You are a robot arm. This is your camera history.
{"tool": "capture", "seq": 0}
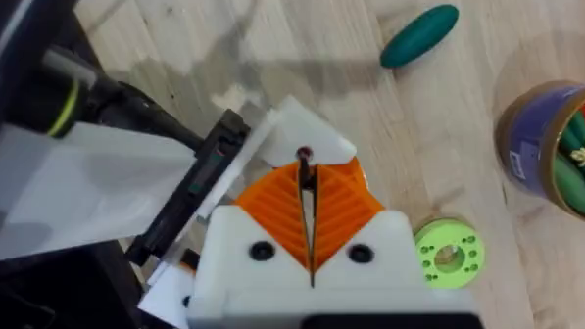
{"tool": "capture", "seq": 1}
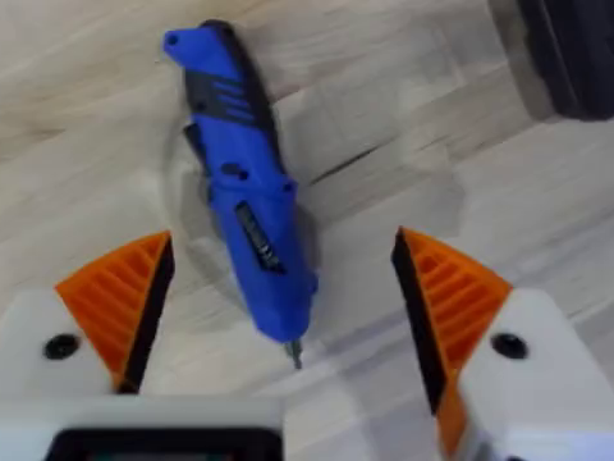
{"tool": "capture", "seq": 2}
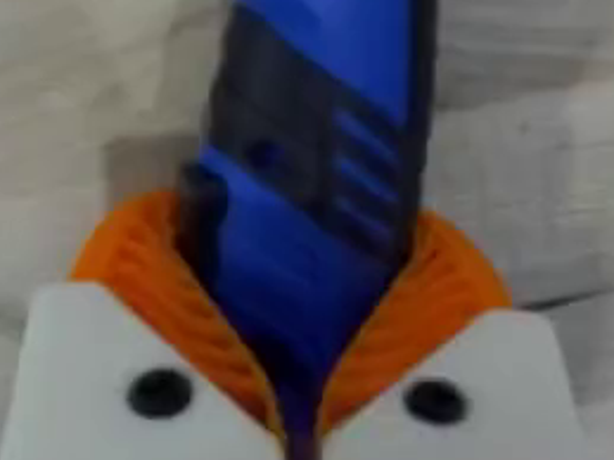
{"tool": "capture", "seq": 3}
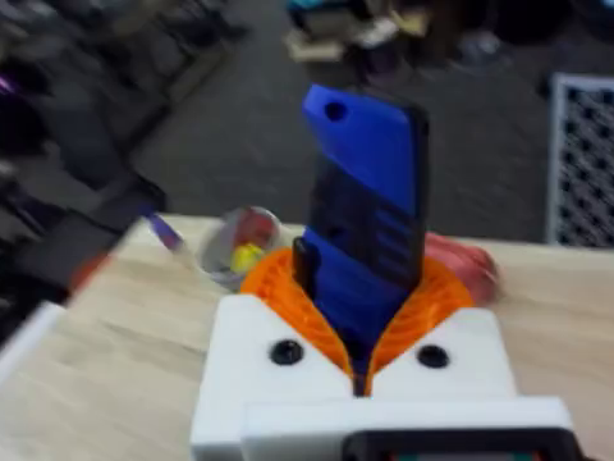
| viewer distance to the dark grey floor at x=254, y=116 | 3.615 meters |
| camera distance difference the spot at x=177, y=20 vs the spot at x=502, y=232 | 2.816 meters |
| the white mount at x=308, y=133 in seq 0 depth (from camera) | 0.210 meters |
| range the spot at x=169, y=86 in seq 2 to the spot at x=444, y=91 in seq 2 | 0.064 meters |
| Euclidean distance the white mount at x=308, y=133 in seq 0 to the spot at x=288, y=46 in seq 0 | 0.199 meters |
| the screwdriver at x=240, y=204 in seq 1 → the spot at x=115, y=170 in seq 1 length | 0.099 meters |
